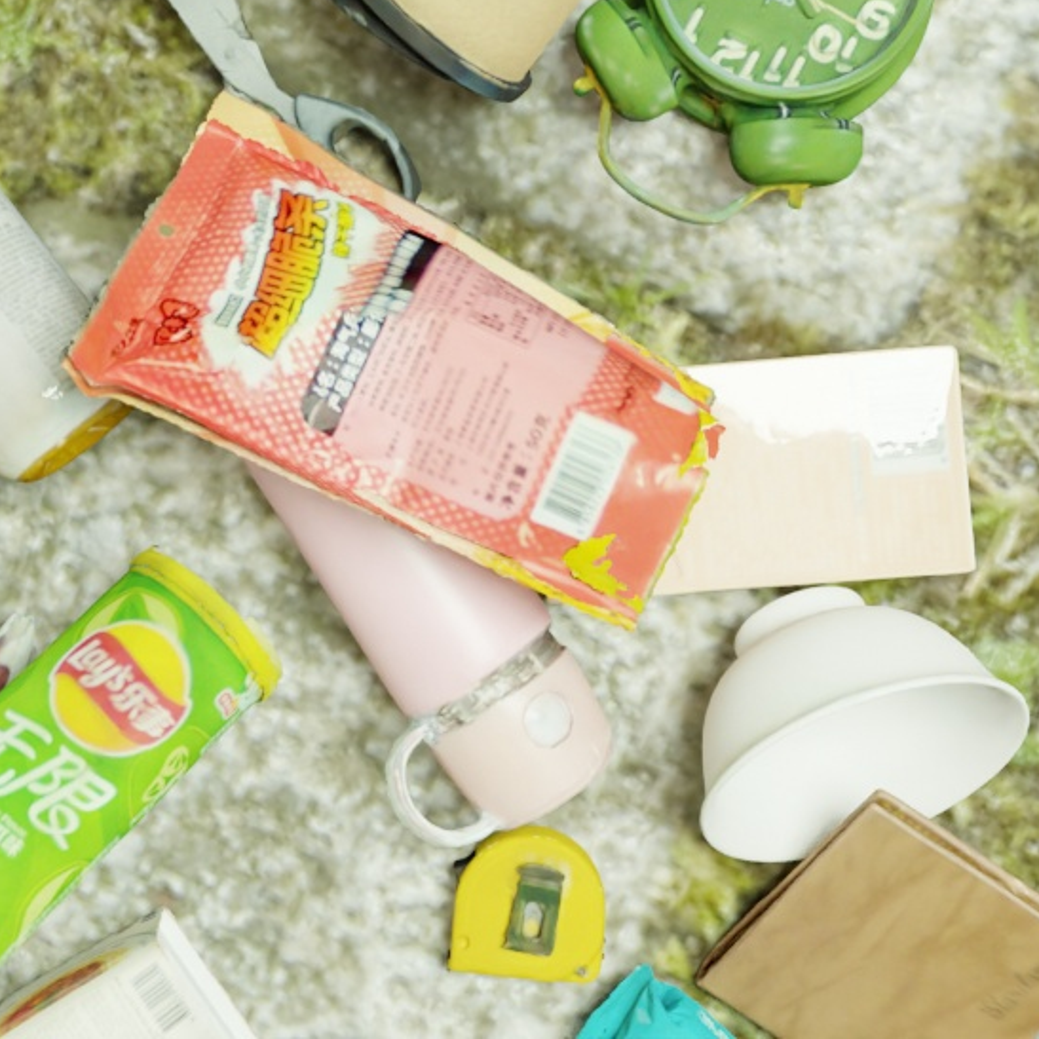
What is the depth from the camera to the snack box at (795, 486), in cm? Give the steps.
Edge pixels: (665, 561), (976, 561)
Real size parallel to the image plane ≈ 11.5 cm
Size in pixels = 976 − 665 = 311 px
Focal length ≈ 1740 px
Depth = focal length × real size / size in pixels = 1740 × 11.5 / 311 = 64.3 cm
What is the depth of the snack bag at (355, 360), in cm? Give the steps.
Edge pixels: (135, 234), (691, 511)
Real size parallel to the image plane ≈ 20.9 cm
Size in pixels = √((691 − 135)² + (511 − 234)²) = 621 px
Depth = focal length × real size / size in pixels = 1740 × 20.9 / 621 = 58.6 cm
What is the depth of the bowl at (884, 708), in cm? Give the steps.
Edge pixels: (702, 723), (1029, 723)
Real size parallel to the image plane ≈ 11.6 cm
Size in pixels = 1029 − 702 = 327 px
Depth = focal length × real size / size in pixels = 1740 × 11.6 / 327 = 61.7 cm
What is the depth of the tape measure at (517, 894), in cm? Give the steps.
Edge pixels: (453, 903), (605, 903)
Real size parallel to the image plane ≈ 5.7 cm
Size in pixels = 605 − 453 = 152 px
Depth = focal length × real size / size in pixels = 1740 × 5.7 / 152 = 65.2 cm
